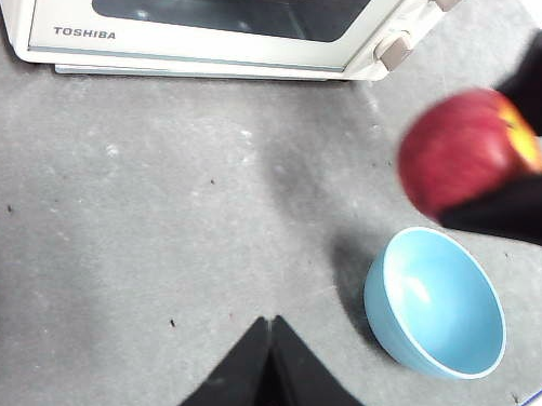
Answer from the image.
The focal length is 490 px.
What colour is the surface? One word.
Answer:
Grey
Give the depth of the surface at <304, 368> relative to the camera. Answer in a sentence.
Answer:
It's roughly 3.5 in from the lens.
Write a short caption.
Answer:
A robot gripper carries a red fruit near a blue bowl.
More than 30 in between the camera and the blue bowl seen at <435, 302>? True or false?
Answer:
false
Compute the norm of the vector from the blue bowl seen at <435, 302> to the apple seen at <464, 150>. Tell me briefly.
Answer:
About 8.4 in.
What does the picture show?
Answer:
A dark gripper holds a red, apple-like fruit near a light blue bowl, with part of a white Toshiba appliance at the top.
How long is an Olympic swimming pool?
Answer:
An Olympic swimming pool is 50 metres long.
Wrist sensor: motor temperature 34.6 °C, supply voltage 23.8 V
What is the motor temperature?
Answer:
34.6 °C
